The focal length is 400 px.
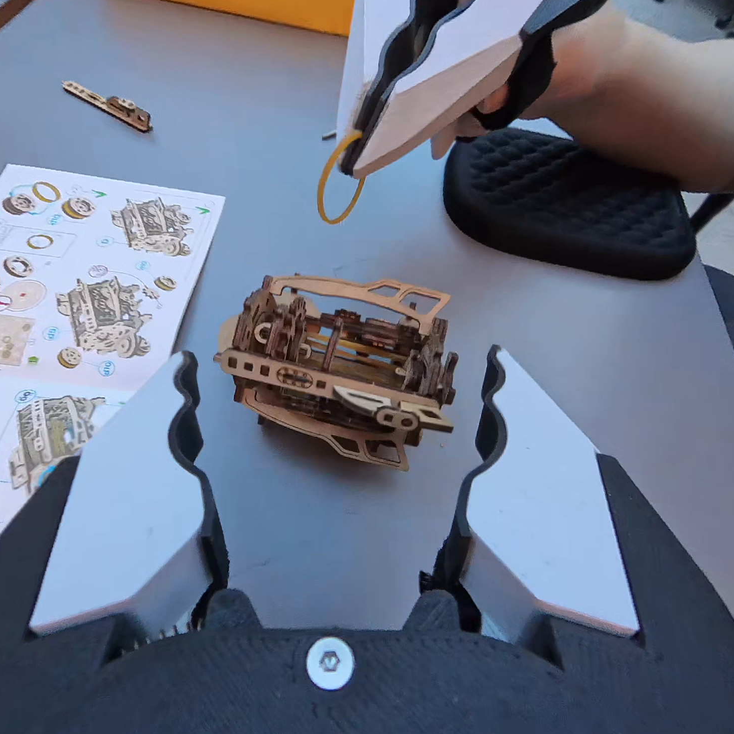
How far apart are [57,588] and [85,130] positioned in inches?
13.48

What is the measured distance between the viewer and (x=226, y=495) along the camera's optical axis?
182 millimetres

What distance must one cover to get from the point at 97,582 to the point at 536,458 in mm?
84

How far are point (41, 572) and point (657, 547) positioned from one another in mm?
101

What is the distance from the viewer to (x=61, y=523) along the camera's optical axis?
68mm

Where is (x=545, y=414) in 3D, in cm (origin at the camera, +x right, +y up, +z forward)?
(4.3, -1.2, 10.0)

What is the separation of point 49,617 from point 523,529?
76mm

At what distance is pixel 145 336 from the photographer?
0.208 meters

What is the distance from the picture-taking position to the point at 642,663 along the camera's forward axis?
2.13 inches

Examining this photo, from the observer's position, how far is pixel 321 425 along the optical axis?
0.163 m

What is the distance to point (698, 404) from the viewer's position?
25.5 centimetres

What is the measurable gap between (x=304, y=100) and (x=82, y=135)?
17.3 cm

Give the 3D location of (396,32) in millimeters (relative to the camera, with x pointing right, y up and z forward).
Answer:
(9, 107, 135)

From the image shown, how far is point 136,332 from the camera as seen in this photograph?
20.8 cm

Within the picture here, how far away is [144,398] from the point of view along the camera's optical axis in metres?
0.101

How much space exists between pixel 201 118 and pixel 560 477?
0.356 meters

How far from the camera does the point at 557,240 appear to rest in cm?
28.4

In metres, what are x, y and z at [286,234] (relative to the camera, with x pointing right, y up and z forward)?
(-0.054, 0.087, 0.269)
